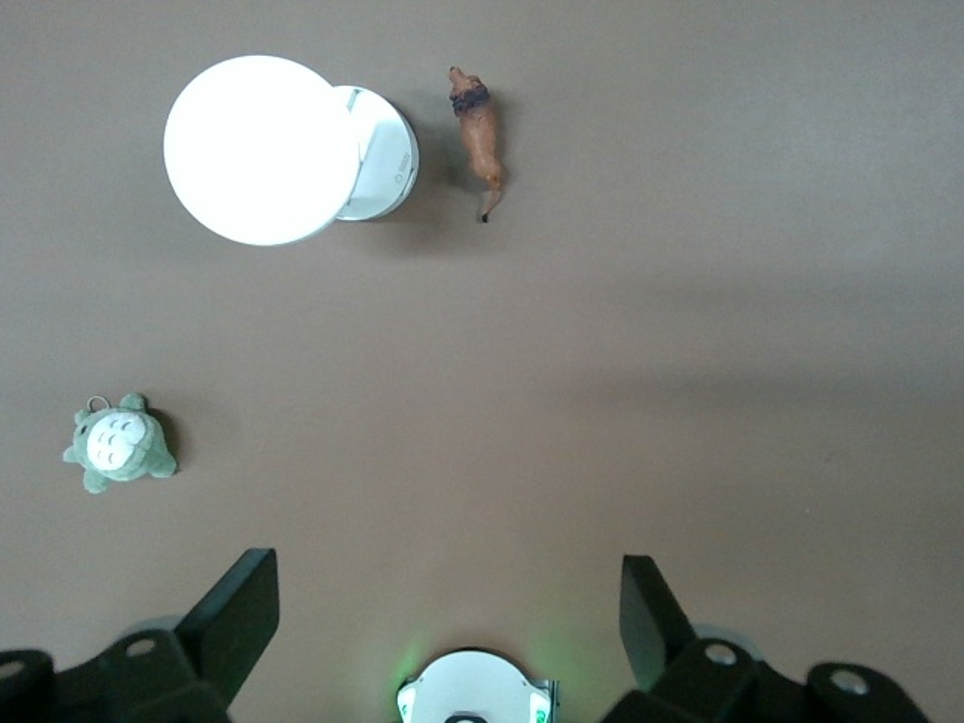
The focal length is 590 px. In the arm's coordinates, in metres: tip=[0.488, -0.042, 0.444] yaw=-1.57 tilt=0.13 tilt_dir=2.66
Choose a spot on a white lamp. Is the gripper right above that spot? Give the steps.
White lamp: pixel (276, 154)
Going straight down, the gripper lands at: (503, 339)
Gap right in the image ≈ -0.128 m
Gap up in the image ≈ 0.152 m
Image right, in the arm's axes = (cos(yaw), sin(yaw)) = (cos(-1.57), sin(-1.57)) = (0.001, -1.000)
Image up, in the arm's axes = (-sin(yaw), cos(yaw)) = (1.000, 0.001)
Move = gap right × image right + gap up × image up = -0.128 × (0.001, -1.000) + 0.152 × (1.000, 0.001) = (0.152, 0.128) m
Goal = tip + move = (0.488, -0.042) + (0.152, 0.128) = (0.640, 0.086) m
Length of the move = √(0.152² + 0.128²) = 0.199 m
Lined up (within 0.02 m)? 0.199 ≥ 0.02, so no
